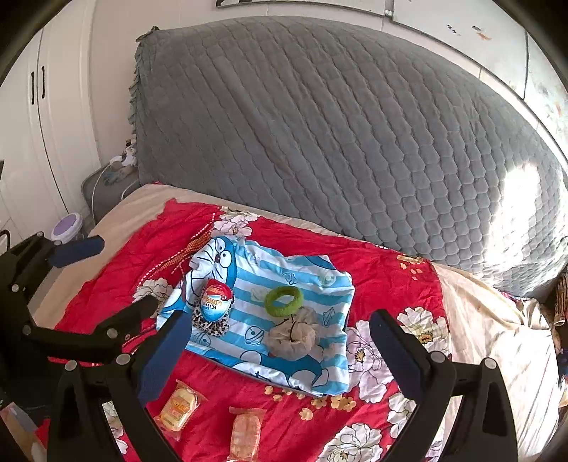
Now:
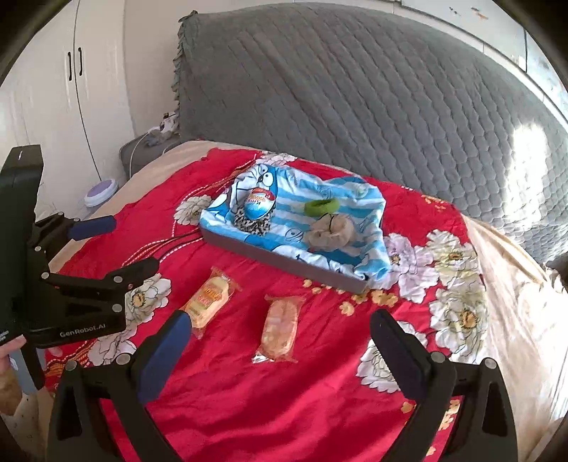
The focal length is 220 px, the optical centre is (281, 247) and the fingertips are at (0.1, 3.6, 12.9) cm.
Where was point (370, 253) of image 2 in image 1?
[330, 371]
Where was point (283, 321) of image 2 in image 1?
[247, 435]
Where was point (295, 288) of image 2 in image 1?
[258, 396]
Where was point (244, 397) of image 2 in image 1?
out of view
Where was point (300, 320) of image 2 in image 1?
[263, 427]
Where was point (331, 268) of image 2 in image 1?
[290, 384]
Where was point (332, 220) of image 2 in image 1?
[293, 327]
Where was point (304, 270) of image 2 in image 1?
[264, 382]
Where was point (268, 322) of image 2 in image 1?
[234, 435]
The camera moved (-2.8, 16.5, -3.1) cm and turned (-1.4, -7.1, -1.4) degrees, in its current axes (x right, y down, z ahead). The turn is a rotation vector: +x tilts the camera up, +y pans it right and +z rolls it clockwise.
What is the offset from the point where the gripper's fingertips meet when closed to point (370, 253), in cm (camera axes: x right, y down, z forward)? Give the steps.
Same point in image 1: (330, 371)
Lens distortion: too large to triangulate
Depth by eye: about 29.9 cm
Right of the camera: about 12.8 cm
Down from the camera: about 0.8 cm
Offset = (right, down, depth) - fingertips = (12.8, 0.8, 29.9) - (0.1, 3.6, 12.9) = (12.7, -2.8, 17.0) cm
Between the fingers? no
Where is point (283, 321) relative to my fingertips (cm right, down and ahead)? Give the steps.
Same point in image 1: (247, 435)
Lens distortion: too large to triangulate
Depth by eye: about 26.6 cm
Right of the camera: about 0.2 cm
Down from the camera: about 9.2 cm
Offset = (right, down, depth) - fingertips = (0.2, 9.2, 26.6) - (0.1, 3.6, 12.9) = (0.1, 5.6, 13.7) cm
Between the fingers? no
